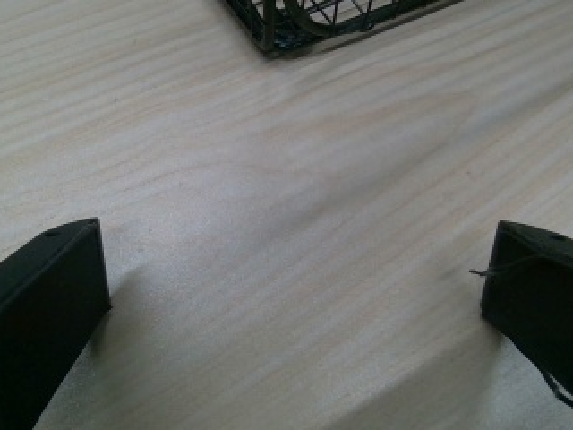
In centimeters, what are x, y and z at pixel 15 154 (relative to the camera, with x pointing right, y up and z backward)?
(-8.4, 1.9, -11.5)

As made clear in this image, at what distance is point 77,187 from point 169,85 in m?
0.046

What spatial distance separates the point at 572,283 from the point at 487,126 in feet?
0.238

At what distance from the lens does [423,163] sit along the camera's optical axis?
0.120 metres

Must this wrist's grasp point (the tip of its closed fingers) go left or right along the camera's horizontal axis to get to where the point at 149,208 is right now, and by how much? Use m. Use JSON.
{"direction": "left", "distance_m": 0.041}

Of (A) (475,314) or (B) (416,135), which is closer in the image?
(A) (475,314)

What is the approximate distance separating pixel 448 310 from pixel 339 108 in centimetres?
6.9

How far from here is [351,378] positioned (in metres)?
0.092

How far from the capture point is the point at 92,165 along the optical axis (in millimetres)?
114

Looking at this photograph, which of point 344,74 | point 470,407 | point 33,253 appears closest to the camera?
point 33,253

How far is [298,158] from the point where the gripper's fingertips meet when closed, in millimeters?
25

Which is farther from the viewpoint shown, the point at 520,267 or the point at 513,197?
the point at 513,197

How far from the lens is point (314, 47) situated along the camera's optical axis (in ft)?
0.458

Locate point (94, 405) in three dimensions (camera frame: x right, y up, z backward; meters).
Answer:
(-0.044, -0.044, -0.086)

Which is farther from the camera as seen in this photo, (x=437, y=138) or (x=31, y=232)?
(x=437, y=138)

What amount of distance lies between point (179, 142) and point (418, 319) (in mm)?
84

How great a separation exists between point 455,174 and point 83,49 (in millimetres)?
134

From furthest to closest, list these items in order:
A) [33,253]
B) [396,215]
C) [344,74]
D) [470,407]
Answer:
[344,74] → [396,215] → [470,407] → [33,253]

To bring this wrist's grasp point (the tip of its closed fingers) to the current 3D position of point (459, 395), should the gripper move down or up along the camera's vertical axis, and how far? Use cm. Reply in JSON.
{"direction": "down", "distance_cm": 3.4}

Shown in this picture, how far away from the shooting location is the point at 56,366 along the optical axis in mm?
65

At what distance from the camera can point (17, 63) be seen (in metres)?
0.131

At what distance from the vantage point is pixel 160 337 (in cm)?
9.4

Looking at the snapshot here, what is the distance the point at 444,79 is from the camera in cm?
13.5

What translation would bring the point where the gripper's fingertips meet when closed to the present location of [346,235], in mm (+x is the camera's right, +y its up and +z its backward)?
(15, 2, 6)

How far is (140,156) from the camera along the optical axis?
116 mm

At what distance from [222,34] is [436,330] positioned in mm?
120

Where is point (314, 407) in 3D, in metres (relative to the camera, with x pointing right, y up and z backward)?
(0.006, -0.044, -0.089)
